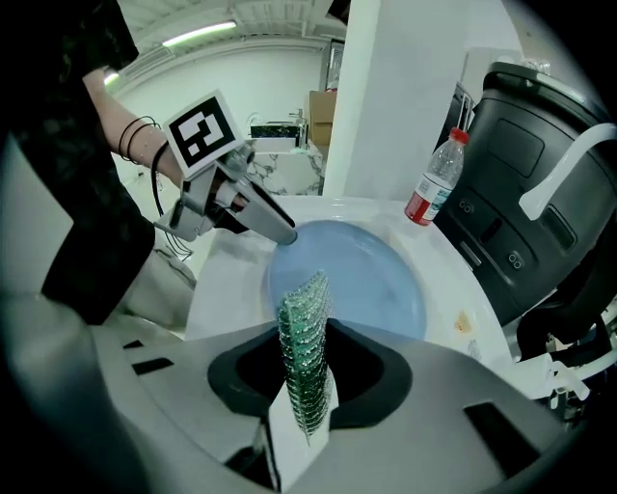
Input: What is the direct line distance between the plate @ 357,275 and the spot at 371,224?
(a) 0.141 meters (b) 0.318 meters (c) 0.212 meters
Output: a
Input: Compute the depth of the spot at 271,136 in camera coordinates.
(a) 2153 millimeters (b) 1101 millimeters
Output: b
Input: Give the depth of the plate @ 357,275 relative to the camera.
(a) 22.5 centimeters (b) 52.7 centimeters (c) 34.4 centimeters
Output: a
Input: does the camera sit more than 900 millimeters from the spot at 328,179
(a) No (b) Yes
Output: a
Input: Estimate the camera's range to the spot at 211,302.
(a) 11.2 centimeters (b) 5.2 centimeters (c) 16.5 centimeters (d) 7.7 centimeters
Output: c
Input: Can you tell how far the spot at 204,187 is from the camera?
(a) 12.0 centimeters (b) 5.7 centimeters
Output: a
